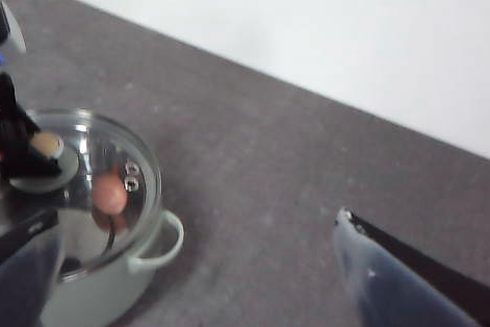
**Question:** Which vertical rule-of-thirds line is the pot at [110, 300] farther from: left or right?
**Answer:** right

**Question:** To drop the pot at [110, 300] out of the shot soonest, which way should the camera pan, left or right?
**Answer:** right

